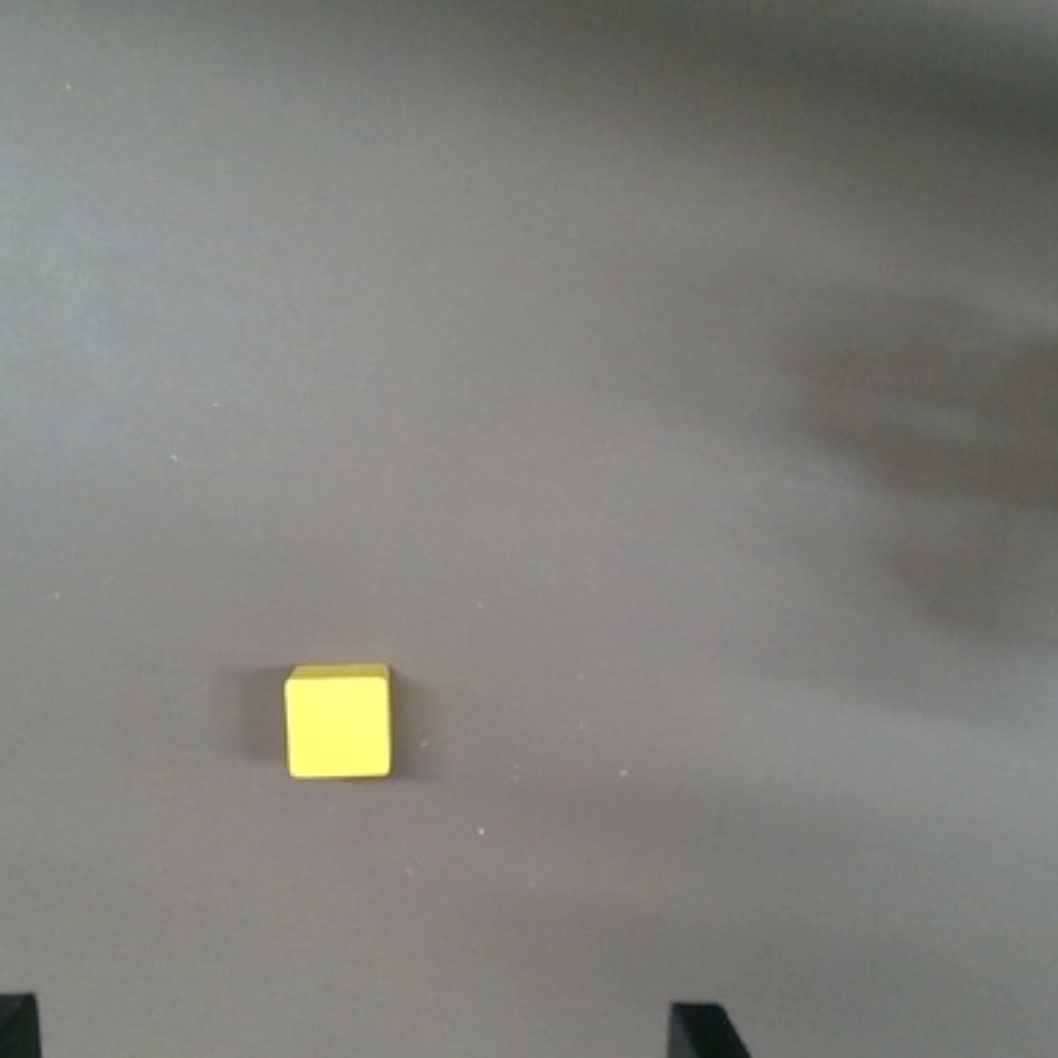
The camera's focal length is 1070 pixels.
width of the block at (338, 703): 48 millimeters.
